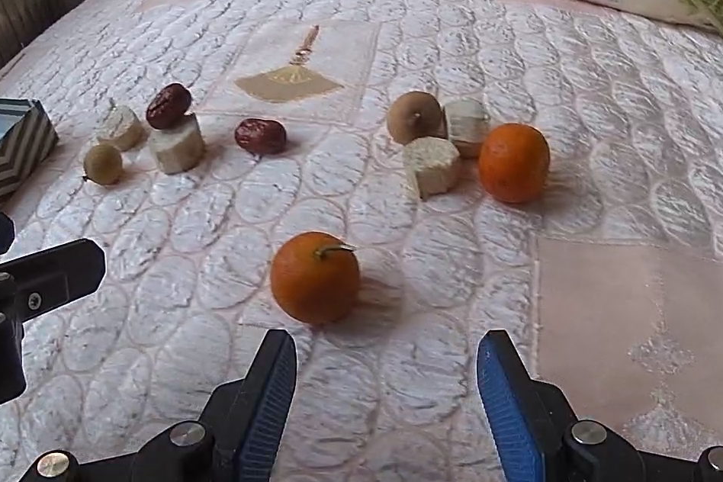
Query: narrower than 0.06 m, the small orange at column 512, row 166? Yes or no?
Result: Yes.
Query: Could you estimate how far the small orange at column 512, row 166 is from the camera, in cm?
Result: 18.5 cm.
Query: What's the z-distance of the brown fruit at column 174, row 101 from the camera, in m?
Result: 0.225 m.
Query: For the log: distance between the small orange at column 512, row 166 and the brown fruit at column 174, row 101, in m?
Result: 0.172 m.
